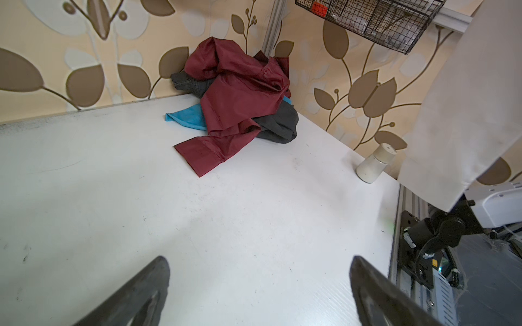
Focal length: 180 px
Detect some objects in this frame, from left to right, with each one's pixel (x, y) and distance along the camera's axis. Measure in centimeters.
- blue cloth: [192, 117]; 50.4 cm
- maroon shirt: [245, 87]; 55.6 cm
- dark gray cloth: [280, 127]; 52.7 cm
- white salt shaker: [369, 170]; 54.8 cm
- black wire basket: [397, 25]; 50.3 cm

